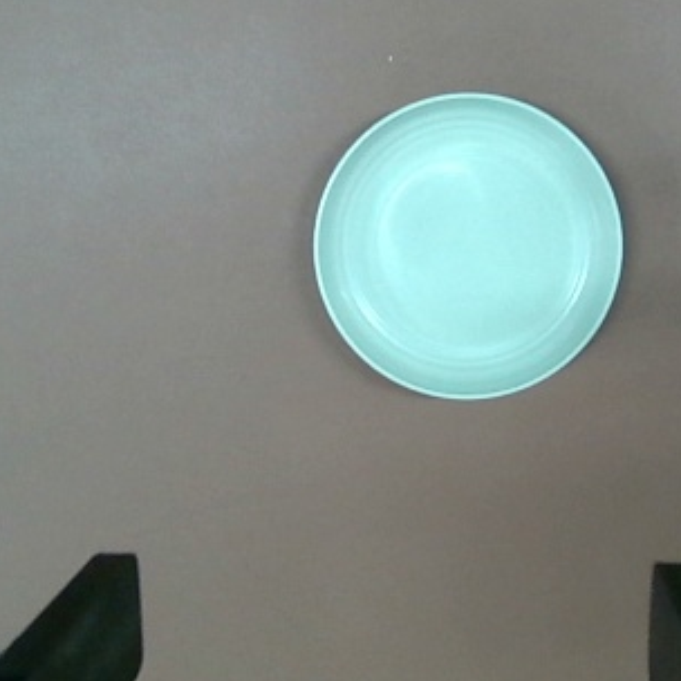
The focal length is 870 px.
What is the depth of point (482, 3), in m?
0.521
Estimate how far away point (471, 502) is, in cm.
57.1
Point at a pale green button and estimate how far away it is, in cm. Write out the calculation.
Location: (471, 227)
Endpoints: (314, 245), (621, 245)
Apparent size = 621 - 314 = 307 px
Actual size ~ 18.7 cm
Depth = focal length * actual size / apparent size = 870 * 18.7 / 307 = 53.0 cm
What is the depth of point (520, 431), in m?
0.563
